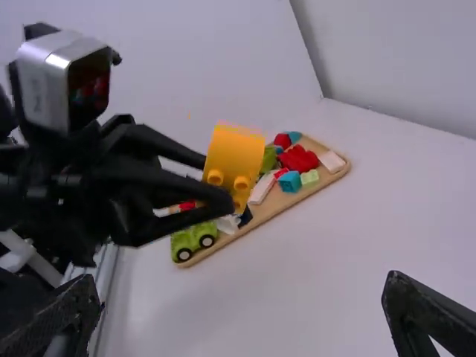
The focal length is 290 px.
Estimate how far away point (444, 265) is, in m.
0.319
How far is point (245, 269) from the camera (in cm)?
45.4
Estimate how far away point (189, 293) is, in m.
0.467
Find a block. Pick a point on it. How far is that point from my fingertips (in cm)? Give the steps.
Where the fingertips would meet: pixel (241, 288), depth: about 9.5 cm
Block: pixel (234, 159), depth: about 17.1 cm
Forward = object depth - fingertip depth = 17.1 - 9.5 = 7.6 cm
Right of the fingertips: about -0.3 cm
Down from the fingertips: about -4.8 cm
Total distance = sqrt(forward^2 + right^2 + down^2) = sqrt(7.6^2 + (-0.3)^2 + (-4.8)^2) = 9.0 cm
